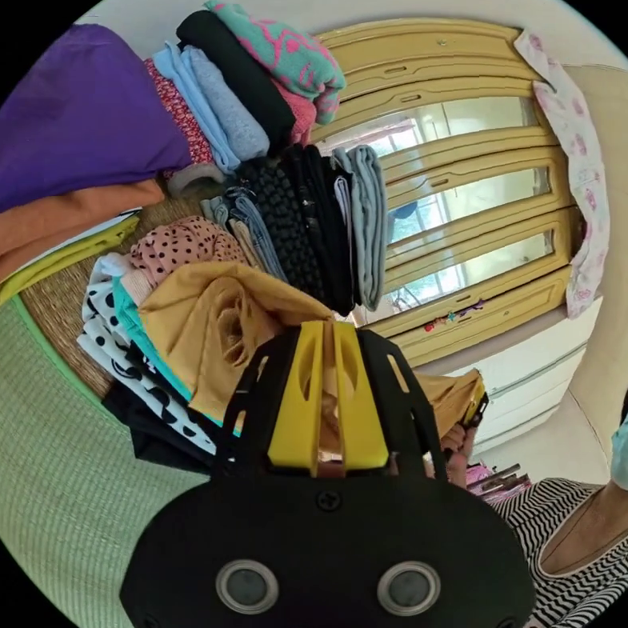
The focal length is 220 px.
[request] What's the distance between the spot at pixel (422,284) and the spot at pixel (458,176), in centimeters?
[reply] My estimate is 58.6 cm.
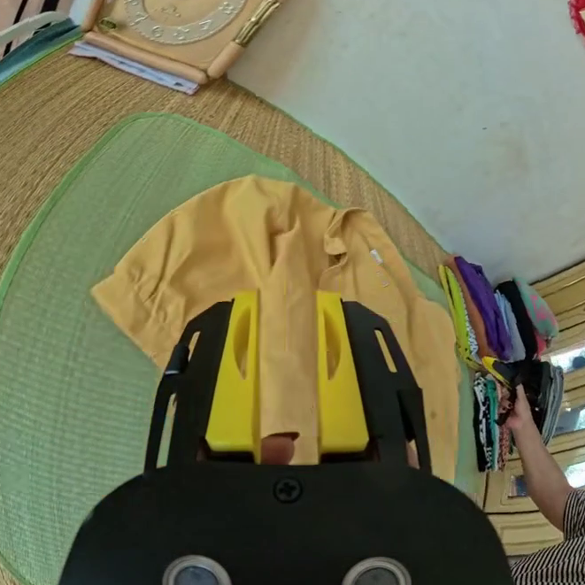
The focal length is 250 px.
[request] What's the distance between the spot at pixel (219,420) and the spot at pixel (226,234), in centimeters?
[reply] My estimate is 25.6 cm.
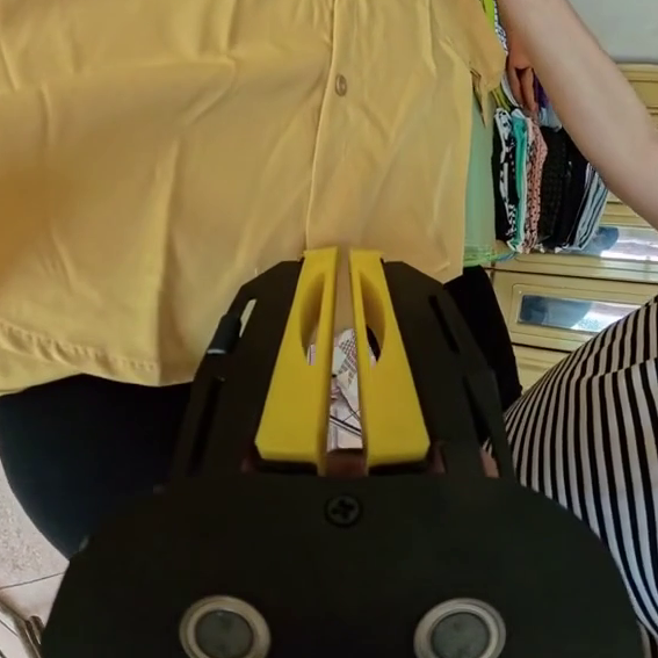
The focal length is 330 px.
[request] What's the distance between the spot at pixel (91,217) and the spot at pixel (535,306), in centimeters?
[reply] My estimate is 186.8 cm.
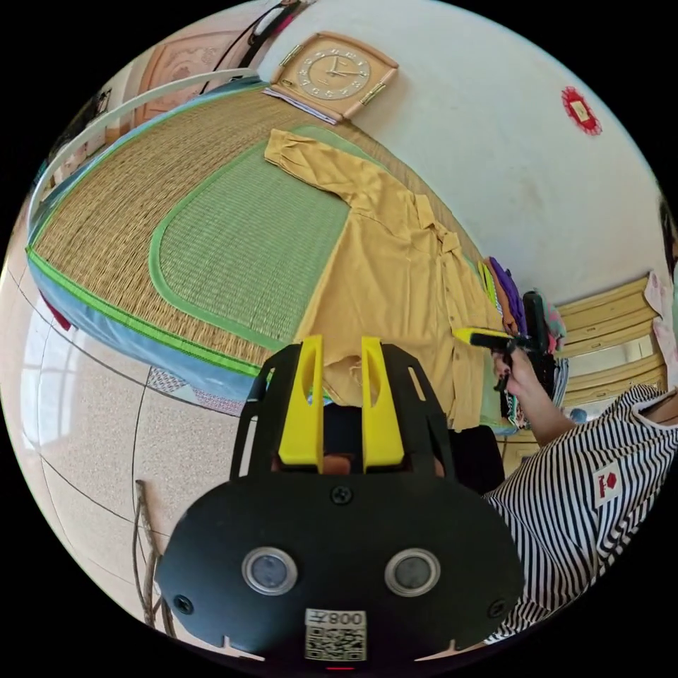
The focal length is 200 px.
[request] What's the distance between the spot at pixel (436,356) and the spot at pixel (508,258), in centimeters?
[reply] My estimate is 106.0 cm.
